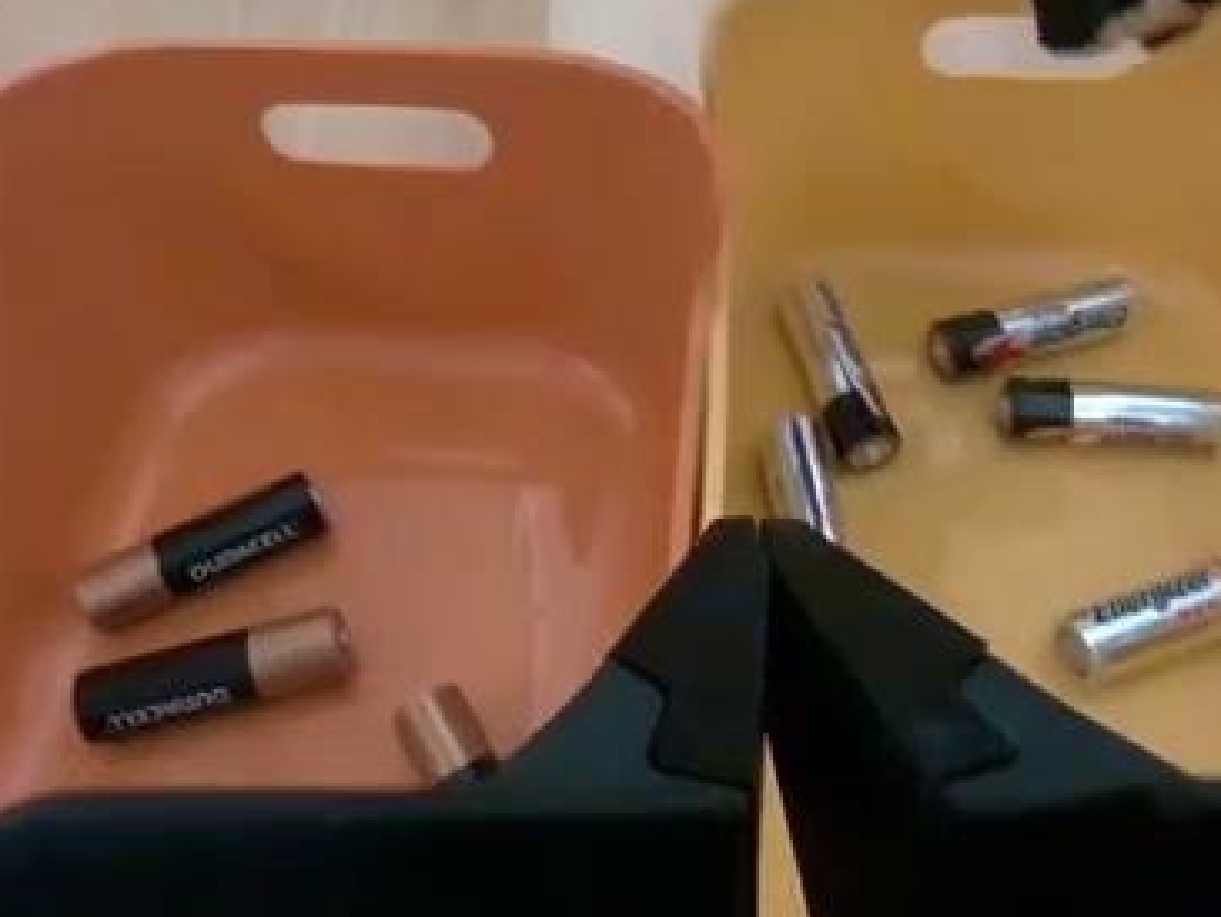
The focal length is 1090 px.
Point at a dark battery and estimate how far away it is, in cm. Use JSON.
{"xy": [286, 657], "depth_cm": 20.3}
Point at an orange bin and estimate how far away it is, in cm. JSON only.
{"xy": [152, 309], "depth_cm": 23.7}
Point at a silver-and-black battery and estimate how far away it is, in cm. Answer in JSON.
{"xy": [858, 423], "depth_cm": 23.3}
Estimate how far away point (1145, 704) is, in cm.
20.5
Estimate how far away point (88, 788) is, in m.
0.201
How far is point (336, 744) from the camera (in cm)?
20.5
